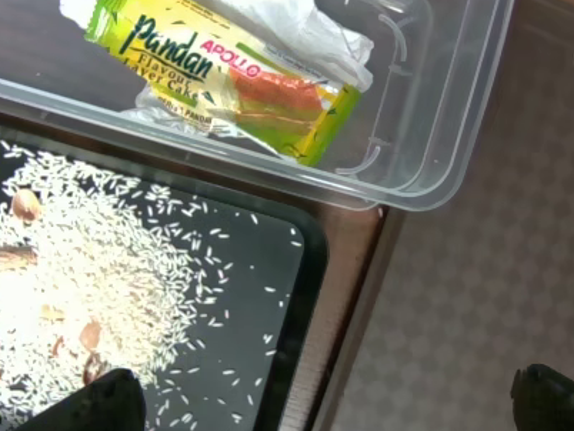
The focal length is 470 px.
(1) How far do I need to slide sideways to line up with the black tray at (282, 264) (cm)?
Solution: 2.6 centimetres to the left
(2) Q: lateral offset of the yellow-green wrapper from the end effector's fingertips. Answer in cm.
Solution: 5.3 centimetres to the left
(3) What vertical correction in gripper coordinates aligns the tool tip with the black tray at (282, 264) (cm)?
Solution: 7.6 centimetres down
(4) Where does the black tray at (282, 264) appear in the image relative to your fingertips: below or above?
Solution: above
